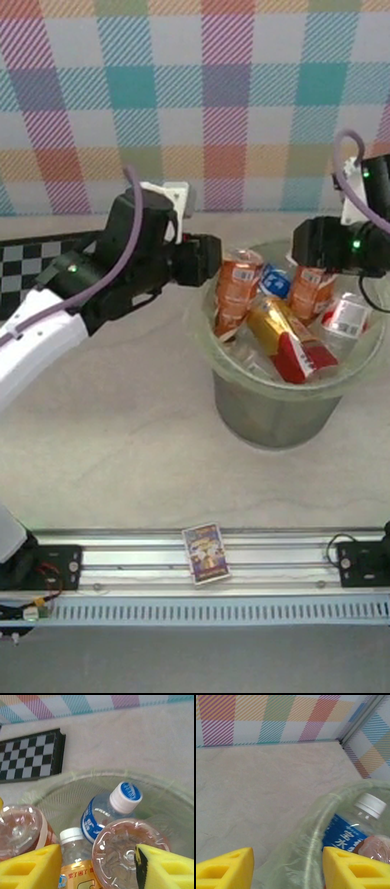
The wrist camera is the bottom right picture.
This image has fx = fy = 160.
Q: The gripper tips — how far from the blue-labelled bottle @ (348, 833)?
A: 10.9 centimeters
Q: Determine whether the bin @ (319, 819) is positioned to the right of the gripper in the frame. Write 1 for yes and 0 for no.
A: 1
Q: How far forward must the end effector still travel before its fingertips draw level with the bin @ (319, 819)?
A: 5.8 centimeters
